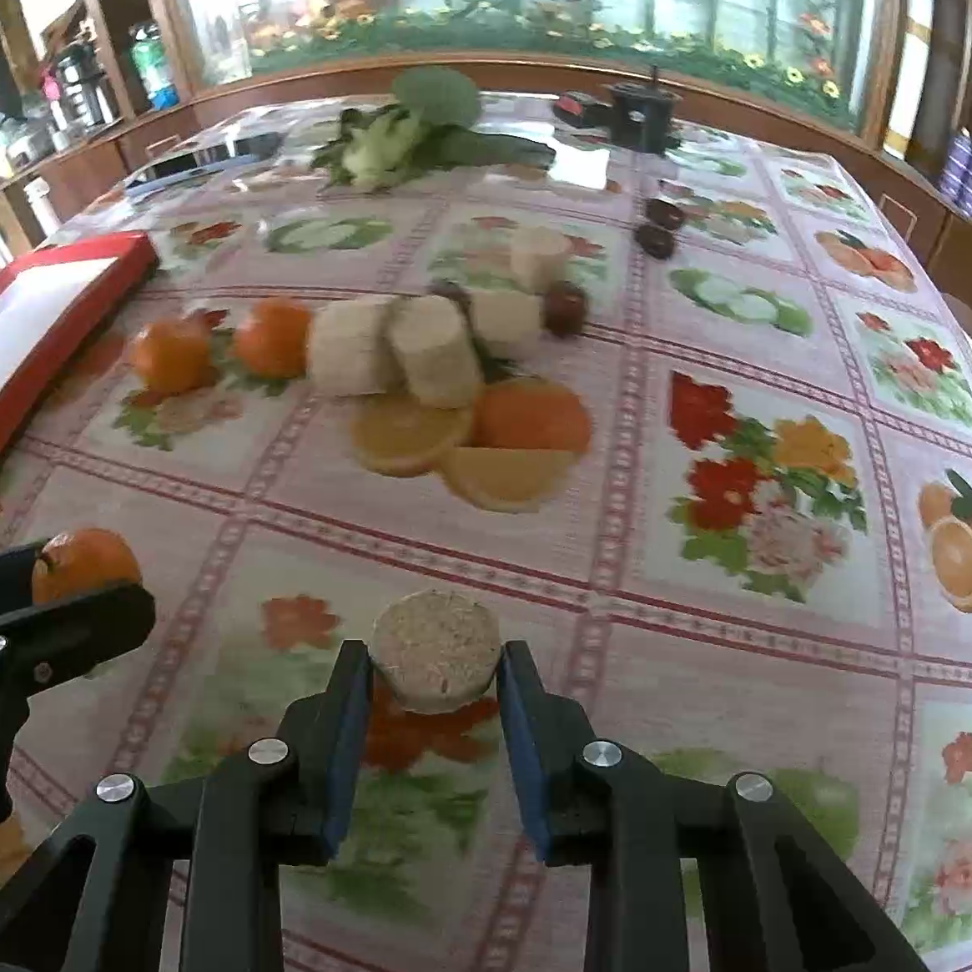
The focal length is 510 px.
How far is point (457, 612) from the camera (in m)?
0.11
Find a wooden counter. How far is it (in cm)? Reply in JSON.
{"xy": [99, 152], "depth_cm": 94.8}
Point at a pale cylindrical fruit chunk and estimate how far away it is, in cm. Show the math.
Position in the image: (435, 650)
Edge pixels: (382, 678), (497, 620)
Size in the image = sqrt((497 - 382)^2 + (678 - 620)^2) = 129 px
True size ≈ 2.9 cm
Depth = focal length * true size / size in the image = 510 * 2.9 / 129 = 11.5 cm
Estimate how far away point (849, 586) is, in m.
0.13
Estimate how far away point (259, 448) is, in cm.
18.6
